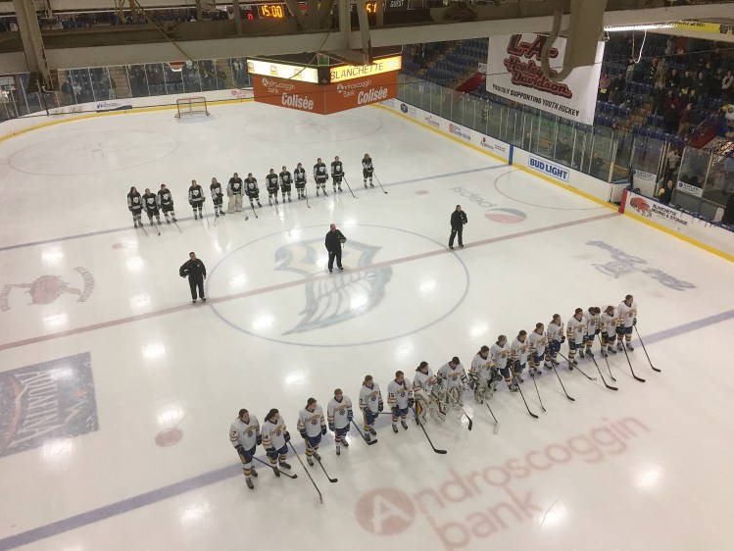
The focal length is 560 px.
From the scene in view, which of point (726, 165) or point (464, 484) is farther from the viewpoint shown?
point (726, 165)

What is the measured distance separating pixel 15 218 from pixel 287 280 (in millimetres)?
8646

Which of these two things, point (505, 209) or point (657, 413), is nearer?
point (657, 413)

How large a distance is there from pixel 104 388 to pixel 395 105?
20121mm

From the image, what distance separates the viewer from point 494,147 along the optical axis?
19394 mm

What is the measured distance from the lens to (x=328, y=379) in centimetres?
885

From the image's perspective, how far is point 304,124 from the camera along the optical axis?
78.4 feet

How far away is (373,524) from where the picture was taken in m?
6.51

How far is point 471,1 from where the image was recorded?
8634mm

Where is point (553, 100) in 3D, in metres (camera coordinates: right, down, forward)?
(5.12, -4.81, 15.46)

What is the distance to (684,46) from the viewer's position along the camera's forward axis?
18.7m

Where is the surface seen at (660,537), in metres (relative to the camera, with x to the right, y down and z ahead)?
(3.27, 2.93, 6.28)

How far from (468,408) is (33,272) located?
9920mm

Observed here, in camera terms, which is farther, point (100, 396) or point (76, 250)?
point (76, 250)

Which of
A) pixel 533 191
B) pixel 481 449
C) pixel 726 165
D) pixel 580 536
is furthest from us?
pixel 533 191

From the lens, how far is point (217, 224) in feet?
47.9

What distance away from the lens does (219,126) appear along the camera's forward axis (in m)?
23.7

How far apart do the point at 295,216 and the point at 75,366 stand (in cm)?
711

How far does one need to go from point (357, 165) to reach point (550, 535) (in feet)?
47.7

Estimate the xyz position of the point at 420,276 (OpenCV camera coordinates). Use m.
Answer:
(1.14, 0.03, 11.85)

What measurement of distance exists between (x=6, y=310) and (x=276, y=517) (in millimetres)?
7654

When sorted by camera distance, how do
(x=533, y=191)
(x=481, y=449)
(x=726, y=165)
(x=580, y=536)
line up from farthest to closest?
(x=533, y=191) > (x=726, y=165) > (x=481, y=449) > (x=580, y=536)

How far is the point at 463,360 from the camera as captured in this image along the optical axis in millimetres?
9220
